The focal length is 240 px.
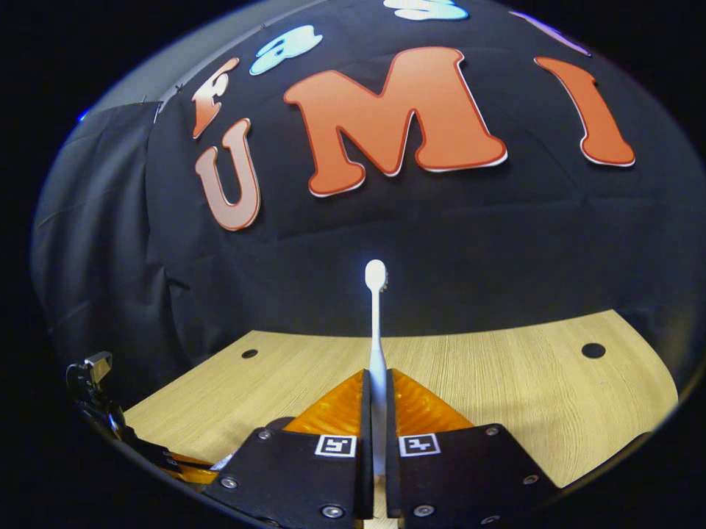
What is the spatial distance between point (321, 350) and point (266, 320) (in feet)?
0.868

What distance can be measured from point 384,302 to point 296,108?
51.0cm

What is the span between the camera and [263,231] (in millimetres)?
547

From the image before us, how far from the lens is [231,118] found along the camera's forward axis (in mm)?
445

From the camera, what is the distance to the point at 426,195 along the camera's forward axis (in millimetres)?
360

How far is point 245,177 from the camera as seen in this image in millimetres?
500

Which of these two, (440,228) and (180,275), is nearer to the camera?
(440,228)

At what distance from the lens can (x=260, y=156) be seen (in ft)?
1.495

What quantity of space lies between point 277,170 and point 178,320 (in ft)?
2.254

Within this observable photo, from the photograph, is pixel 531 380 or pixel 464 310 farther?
pixel 464 310

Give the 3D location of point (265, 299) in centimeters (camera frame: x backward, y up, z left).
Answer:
(-67.0, -11.7, 26.7)

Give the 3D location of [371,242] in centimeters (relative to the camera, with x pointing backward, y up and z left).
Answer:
(-44.3, 4.8, -3.5)

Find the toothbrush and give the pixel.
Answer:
[376, 323]

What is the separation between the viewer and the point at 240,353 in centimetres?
61.6

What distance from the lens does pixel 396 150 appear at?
0.342 m

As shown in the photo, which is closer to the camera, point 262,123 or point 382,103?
point 382,103

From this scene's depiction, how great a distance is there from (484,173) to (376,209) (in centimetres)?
19.9

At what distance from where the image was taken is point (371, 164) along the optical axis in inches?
14.66
